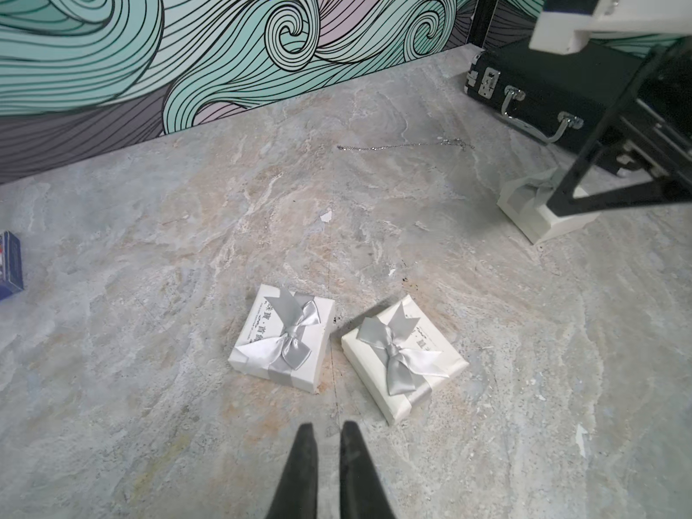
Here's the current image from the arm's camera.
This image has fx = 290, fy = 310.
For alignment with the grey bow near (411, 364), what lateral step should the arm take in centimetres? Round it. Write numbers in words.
right seven centimetres

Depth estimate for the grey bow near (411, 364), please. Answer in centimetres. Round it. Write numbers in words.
twenty-three centimetres

